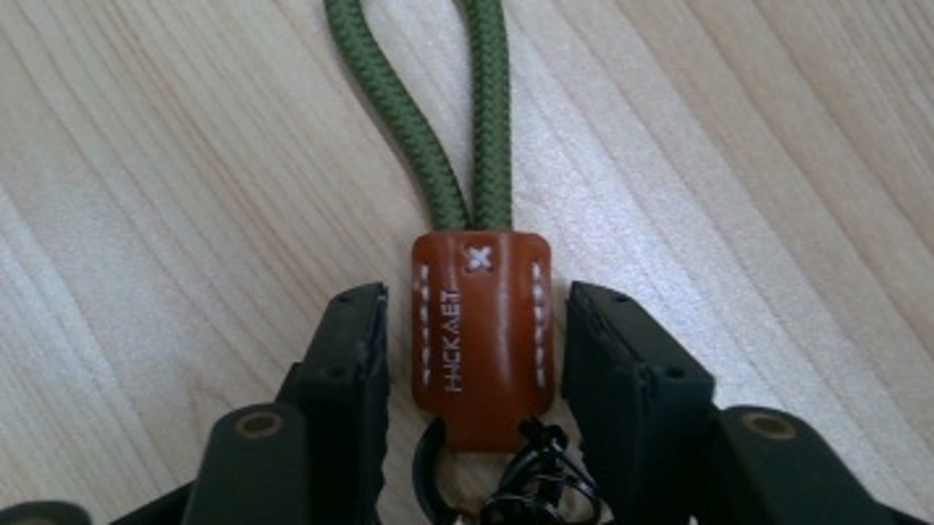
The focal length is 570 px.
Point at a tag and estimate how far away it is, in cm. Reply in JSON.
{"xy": [481, 300], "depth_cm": 9.9}
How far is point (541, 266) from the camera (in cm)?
10.1
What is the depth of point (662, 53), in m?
0.109
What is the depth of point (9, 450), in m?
0.115
